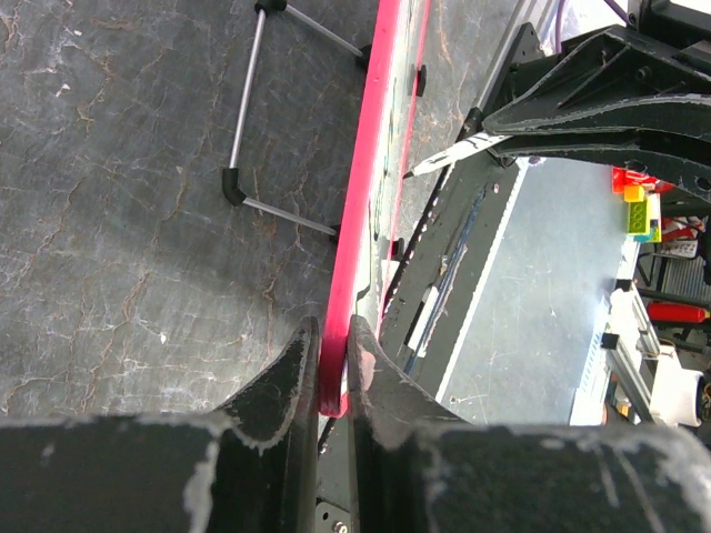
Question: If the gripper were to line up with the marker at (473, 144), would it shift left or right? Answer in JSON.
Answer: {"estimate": "right"}

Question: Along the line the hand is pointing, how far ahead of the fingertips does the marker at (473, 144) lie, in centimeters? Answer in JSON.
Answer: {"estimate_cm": 15.5}

